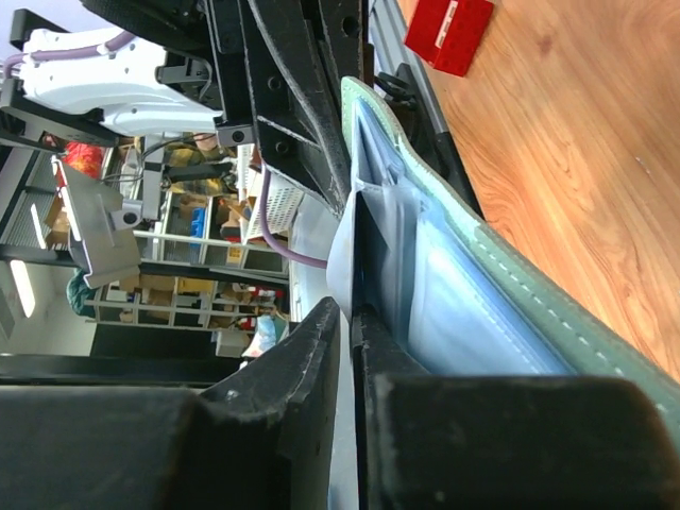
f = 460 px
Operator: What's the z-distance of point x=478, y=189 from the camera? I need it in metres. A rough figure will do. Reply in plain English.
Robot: Measured from the camera, point x=478, y=189 is 0.37 meters away.
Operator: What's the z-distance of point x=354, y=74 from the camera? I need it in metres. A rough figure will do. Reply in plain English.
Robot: Measured from the camera, point x=354, y=74 is 0.18 meters away.
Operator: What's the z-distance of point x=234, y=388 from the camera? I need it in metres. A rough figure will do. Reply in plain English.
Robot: Measured from the camera, point x=234, y=388 is 0.08 meters away.
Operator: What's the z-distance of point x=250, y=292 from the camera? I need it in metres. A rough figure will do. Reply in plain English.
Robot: Measured from the camera, point x=250, y=292 is 5.10 meters away.
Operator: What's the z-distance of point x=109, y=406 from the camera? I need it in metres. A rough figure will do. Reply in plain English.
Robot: Measured from the camera, point x=109, y=406 is 0.03 meters away.
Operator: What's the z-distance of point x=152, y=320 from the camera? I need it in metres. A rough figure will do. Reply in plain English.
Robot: Measured from the camera, point x=152, y=320 is 5.41 meters away.
